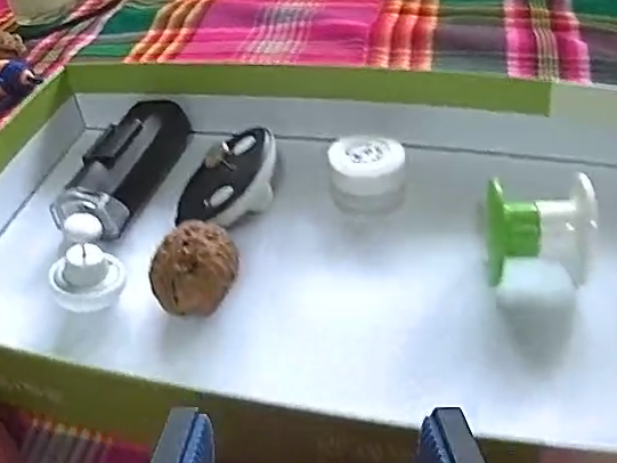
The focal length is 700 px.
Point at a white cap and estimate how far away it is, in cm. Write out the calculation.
Pixel: (367, 170)
Opposite edges: (329, 173), (405, 173)
Span in the image = 405 − 329 = 76 px
True span ≈ 2.6 cm
Depth = focal length × true span ÷ span in the image = 700 × 2.6 ÷ 76 = 23.9 cm
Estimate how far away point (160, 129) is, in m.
0.27
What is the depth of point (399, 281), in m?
0.22
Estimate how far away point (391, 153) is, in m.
0.24
